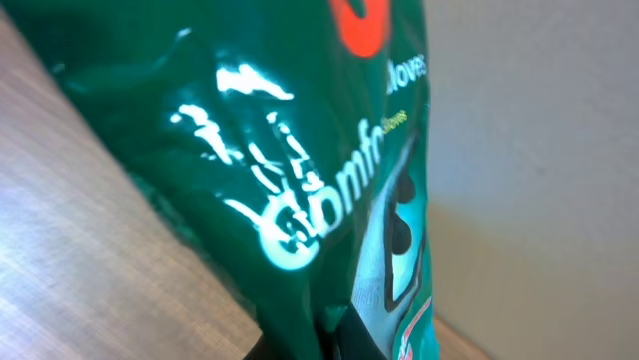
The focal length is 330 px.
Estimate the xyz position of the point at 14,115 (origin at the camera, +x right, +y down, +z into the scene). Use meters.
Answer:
(-0.288, -0.060, 0.306)

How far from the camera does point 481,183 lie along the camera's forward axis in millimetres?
285

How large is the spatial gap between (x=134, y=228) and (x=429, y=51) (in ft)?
0.958

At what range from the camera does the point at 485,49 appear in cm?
23.6

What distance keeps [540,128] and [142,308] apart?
1.107 ft

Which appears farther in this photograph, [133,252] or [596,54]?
[133,252]

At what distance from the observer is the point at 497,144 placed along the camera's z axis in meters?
0.265

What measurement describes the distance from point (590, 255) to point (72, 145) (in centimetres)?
48.6

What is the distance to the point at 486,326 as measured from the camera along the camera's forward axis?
361mm

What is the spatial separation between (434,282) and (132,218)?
31.8 centimetres

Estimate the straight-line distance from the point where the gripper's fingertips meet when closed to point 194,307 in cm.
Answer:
21.3

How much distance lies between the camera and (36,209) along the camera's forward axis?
0.261m

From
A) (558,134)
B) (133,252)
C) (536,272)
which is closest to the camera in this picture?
(558,134)

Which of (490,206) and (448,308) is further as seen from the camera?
(448,308)

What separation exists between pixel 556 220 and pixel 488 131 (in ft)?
0.326

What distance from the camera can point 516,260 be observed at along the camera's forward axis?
0.307 meters

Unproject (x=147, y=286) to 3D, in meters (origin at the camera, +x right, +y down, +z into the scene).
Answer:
(-0.138, 0.087, 0.262)

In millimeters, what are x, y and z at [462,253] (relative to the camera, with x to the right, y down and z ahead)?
(149, 76, 328)

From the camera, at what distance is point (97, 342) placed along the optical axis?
22.3cm

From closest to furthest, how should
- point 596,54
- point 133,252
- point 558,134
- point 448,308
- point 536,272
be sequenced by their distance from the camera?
point 596,54 < point 558,134 < point 133,252 < point 536,272 < point 448,308

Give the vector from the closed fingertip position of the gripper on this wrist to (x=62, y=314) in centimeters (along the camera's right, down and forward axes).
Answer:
(-17.8, 6.0, 13.0)

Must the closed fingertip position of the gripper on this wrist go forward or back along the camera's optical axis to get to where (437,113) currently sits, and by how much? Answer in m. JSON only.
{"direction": "forward", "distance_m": 0.177}

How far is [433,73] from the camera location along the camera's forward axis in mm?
258

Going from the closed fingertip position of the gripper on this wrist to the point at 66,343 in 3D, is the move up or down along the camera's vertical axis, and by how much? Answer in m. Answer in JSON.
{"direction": "down", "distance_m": 0.076}

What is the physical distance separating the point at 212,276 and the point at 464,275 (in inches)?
10.05

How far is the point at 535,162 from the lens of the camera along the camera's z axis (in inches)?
10.20

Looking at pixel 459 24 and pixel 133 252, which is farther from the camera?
pixel 133 252
